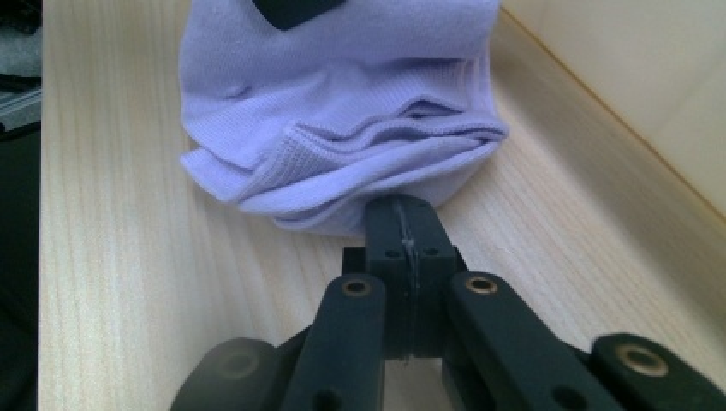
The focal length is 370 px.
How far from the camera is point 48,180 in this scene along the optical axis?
139mm

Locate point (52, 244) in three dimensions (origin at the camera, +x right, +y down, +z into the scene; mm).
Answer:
(-106, 13, 126)

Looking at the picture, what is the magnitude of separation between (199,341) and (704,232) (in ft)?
0.49

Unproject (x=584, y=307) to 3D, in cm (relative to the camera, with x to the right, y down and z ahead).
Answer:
(6.0, 2.8, 10.0)

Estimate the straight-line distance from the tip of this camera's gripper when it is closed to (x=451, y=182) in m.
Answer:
0.02

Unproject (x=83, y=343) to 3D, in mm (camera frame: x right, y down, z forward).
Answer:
(-83, 41, 110)

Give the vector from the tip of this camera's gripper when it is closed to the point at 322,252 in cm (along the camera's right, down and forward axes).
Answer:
(-2.1, 0.8, 0.3)

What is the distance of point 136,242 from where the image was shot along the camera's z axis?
124 millimetres

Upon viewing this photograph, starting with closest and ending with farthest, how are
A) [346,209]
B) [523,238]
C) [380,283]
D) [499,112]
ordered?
1. [380,283]
2. [346,209]
3. [523,238]
4. [499,112]

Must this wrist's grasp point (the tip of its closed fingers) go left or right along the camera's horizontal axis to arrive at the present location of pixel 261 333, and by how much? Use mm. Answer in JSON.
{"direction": "left", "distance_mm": 38}

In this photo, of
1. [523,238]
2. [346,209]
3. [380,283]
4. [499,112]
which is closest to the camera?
[380,283]

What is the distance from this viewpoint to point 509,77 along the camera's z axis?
0.14 m

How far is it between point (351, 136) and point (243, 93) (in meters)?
0.04

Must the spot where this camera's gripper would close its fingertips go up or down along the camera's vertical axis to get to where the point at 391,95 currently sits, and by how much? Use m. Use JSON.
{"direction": "up", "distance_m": 0.035}

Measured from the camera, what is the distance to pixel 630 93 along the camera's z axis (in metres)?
0.11

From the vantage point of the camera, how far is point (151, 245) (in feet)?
0.40

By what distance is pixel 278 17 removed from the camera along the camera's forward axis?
0.288ft

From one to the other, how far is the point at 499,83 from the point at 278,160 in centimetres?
9.8

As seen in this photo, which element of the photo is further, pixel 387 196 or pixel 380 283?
pixel 387 196

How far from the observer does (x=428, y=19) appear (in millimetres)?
101

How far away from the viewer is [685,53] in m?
0.09

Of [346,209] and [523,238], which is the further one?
[523,238]

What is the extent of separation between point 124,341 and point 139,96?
0.10 meters

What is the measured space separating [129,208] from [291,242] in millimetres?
62

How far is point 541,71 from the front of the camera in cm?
14.1

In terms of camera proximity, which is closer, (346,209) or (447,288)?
(447,288)

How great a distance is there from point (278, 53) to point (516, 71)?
0.09 metres
